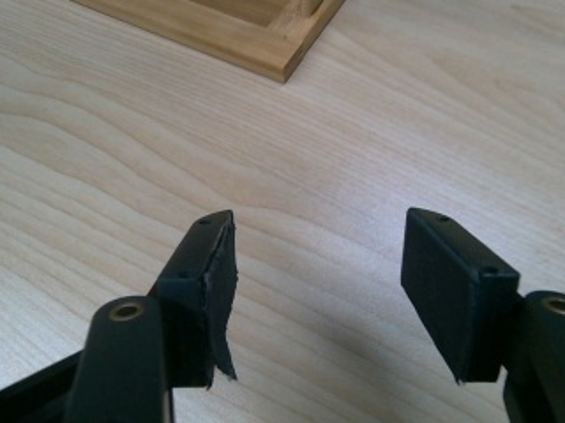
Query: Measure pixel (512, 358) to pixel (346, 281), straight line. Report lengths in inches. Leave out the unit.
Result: 3.0
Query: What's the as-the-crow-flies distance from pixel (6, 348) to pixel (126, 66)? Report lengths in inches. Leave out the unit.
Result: 5.4
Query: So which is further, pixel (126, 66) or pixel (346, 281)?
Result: pixel (126, 66)
